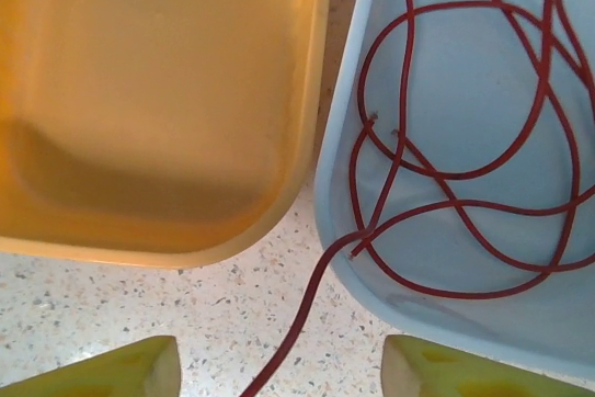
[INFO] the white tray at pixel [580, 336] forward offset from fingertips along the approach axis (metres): 0.064
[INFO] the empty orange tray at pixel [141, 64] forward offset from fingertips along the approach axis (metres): 0.158
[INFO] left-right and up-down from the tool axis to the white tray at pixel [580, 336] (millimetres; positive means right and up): +124, -56
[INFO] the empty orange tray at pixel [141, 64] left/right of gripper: left
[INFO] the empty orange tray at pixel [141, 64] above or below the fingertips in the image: above
